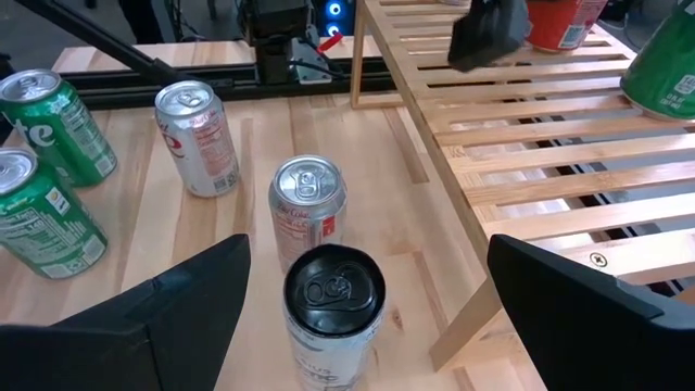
Of the two ends of the x-interval covering the black-topped can @ column 333, row 280 and the silver can @ column 191, row 118, which, left or right, is set by the black-topped can @ column 333, row 280?
Answer: right
If the black-topped can @ column 333, row 280 and the silver can @ column 191, row 118 traded places, would the black-topped can @ column 333, row 280 end up to the right or left of the silver can @ column 191, row 118?
Answer: left
Drag the red can @ column 563, row 20 horizontally toward the nearest side edge of the frame. Which of its sides is at the front, right or left?
Answer: right
In pixel coordinates with the origin at the top-left and y increasing downward, which has the smaller y value: the black-topped can @ column 333, row 280 or the silver can @ column 191, row 118?
Answer: the silver can
With sorted(objs, key=lambda o: o.x), would the red can @ column 563, row 20 appear before or after a detection at the image's centre column?
Answer: after
